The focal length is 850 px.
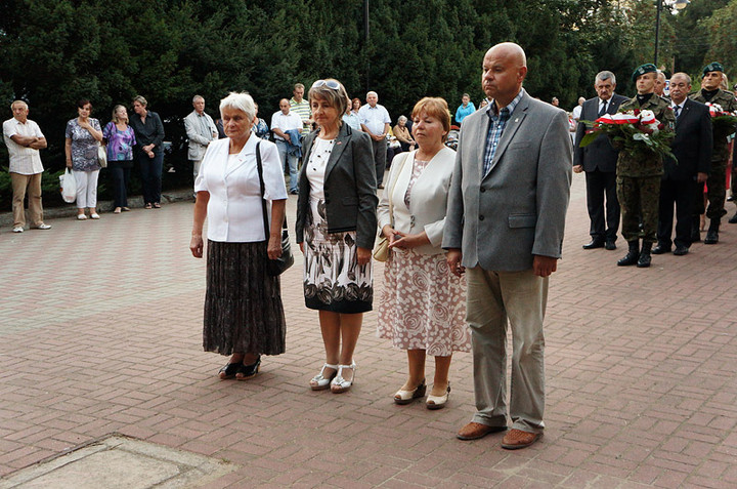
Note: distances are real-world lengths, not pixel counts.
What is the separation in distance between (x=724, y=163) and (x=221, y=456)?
950 cm

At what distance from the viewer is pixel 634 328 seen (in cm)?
704

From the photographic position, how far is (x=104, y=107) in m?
15.9

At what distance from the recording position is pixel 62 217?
15586 mm

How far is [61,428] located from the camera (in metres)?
4.97

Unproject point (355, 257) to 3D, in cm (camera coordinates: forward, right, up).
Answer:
(556, -8, -9)

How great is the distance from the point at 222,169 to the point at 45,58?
10436 mm

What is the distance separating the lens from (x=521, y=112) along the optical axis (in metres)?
4.47

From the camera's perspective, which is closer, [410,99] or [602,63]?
[410,99]

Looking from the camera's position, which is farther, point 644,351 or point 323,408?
point 644,351

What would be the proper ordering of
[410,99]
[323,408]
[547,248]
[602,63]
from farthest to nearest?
[602,63] > [410,99] > [323,408] > [547,248]

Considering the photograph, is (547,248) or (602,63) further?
(602,63)

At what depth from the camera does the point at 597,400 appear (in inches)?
208

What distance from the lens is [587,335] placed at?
683 cm

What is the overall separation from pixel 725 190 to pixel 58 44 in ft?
36.4

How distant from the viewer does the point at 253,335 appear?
5828 mm

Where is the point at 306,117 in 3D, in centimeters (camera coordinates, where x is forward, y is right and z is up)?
(1917, -139, 286)

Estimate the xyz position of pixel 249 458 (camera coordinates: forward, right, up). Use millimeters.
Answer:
(4457, -624, -1119)

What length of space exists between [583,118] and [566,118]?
693 cm

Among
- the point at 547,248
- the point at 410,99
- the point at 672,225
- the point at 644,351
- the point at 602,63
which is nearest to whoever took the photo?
the point at 547,248

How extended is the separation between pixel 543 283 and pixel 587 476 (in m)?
1.03

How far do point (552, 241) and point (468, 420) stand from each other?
129cm

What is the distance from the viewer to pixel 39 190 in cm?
1391
